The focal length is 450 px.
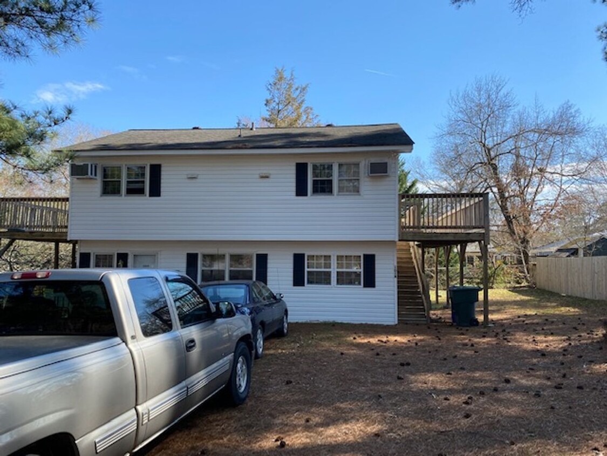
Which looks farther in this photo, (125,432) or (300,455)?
(300,455)

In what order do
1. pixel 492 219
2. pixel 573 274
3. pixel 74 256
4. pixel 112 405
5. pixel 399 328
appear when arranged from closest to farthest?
pixel 112 405
pixel 399 328
pixel 74 256
pixel 573 274
pixel 492 219

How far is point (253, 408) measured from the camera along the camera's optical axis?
5.54 meters

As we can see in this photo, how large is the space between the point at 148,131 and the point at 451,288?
12.7 metres

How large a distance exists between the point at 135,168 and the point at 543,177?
21.8 m

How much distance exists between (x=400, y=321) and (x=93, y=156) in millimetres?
11045

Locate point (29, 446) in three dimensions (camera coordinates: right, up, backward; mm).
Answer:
(-1454, -1157, -2412)

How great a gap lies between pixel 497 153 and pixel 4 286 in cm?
2707

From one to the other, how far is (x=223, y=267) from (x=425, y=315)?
6613 mm

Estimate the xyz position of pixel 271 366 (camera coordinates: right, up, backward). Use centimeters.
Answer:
(-55, -239, -785)

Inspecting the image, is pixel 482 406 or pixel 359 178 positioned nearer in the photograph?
pixel 482 406

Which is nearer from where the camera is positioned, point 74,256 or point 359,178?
point 359,178

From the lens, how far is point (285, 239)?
13938 mm

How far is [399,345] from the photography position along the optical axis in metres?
10.1

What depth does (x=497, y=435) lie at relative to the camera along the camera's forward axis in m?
4.65

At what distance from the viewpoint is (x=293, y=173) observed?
14.1 metres

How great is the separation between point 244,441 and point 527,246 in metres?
25.7

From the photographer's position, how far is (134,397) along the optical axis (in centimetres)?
329

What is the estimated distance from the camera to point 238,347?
562 cm

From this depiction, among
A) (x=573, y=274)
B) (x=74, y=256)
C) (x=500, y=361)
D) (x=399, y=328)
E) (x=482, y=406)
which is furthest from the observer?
(x=573, y=274)

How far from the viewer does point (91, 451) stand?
9.22ft

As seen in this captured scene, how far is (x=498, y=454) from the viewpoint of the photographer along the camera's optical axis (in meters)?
4.20

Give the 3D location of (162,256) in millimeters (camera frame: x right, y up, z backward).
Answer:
(-4596, -925, -14812)
